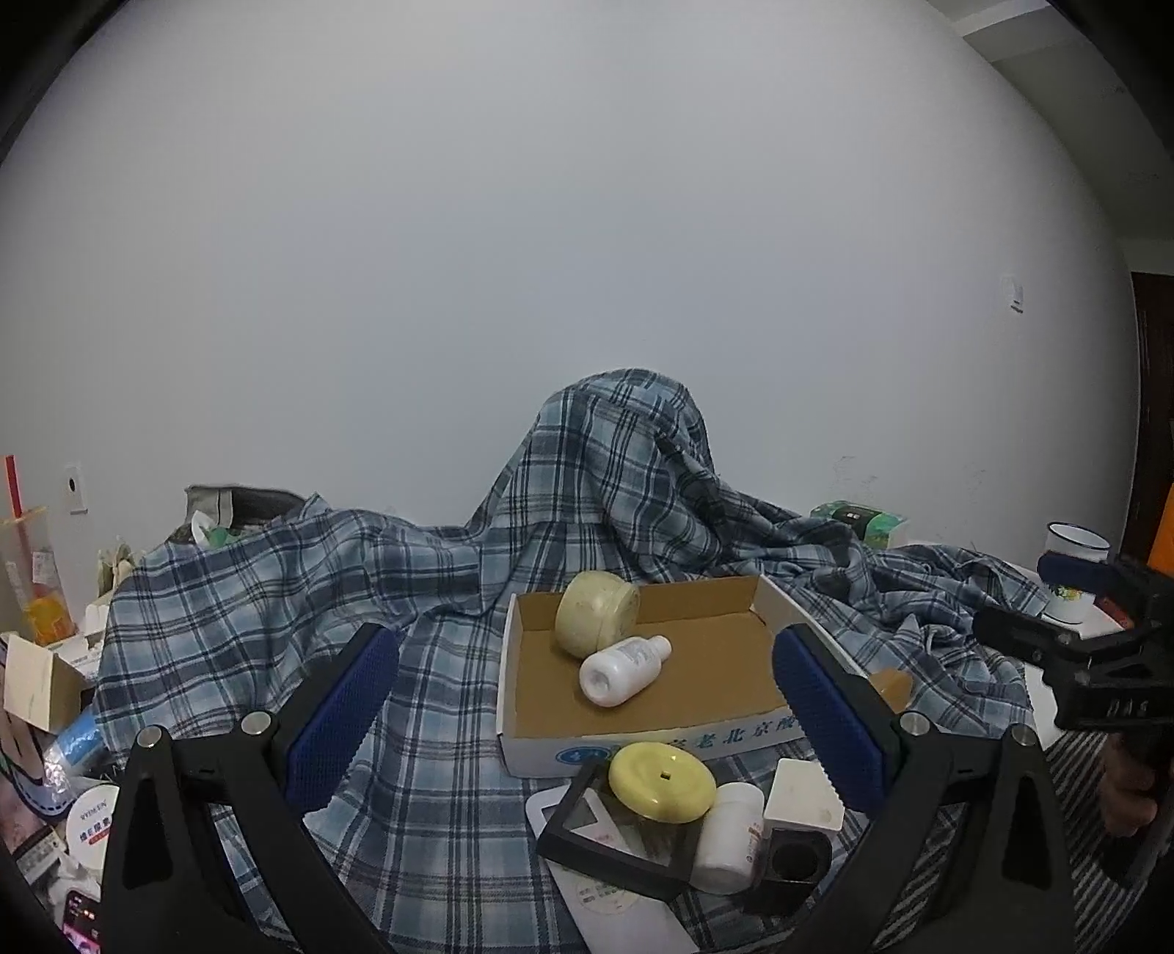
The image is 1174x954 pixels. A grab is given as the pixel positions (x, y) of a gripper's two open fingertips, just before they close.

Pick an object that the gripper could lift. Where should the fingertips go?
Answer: [[564, 694], [675, 669]]

